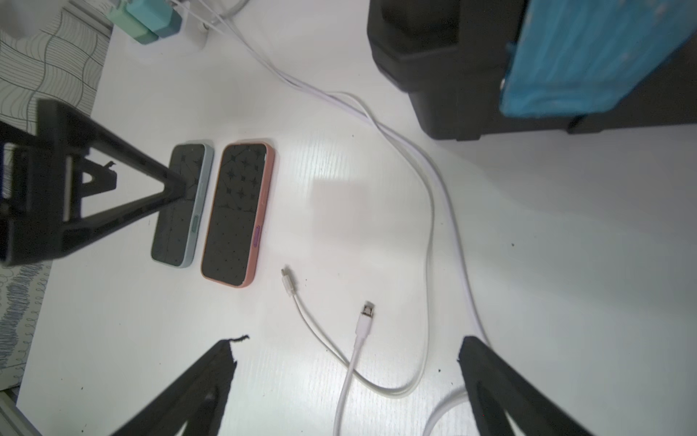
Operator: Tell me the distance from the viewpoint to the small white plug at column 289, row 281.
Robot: 240 mm
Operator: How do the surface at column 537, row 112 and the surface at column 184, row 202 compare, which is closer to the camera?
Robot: the surface at column 537, row 112
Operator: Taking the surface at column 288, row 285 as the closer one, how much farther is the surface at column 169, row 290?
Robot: 75 mm
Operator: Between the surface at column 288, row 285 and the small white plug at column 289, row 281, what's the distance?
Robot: 4 mm
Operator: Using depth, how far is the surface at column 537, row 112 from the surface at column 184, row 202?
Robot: 359 mm
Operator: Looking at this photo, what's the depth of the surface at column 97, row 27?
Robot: 566 mm
